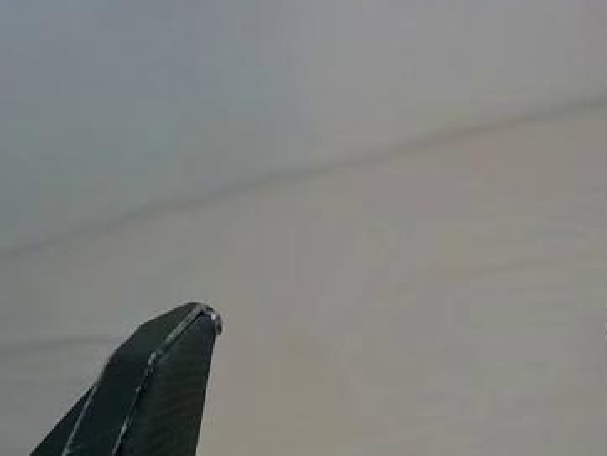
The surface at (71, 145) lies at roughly 90.6 cm from the camera.
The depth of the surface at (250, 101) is 93.0 cm.
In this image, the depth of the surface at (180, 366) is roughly 9.6 cm.
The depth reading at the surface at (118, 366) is 8.7 cm.
